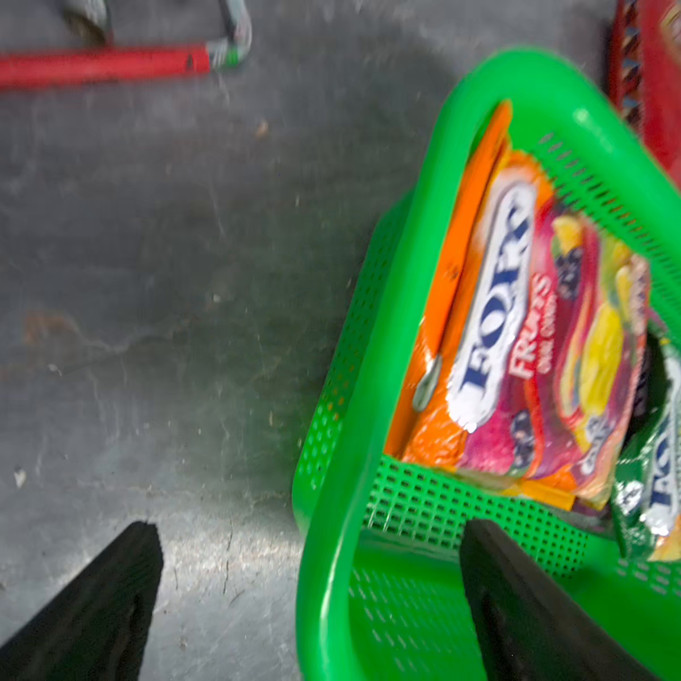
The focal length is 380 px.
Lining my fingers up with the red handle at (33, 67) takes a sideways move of 11cm left.
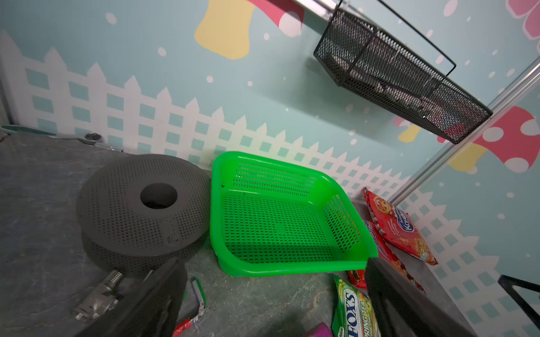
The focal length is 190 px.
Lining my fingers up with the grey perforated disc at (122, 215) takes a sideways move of 22cm left.
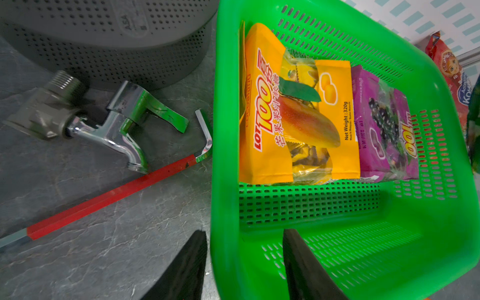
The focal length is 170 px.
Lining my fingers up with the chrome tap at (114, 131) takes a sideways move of 11cm left.
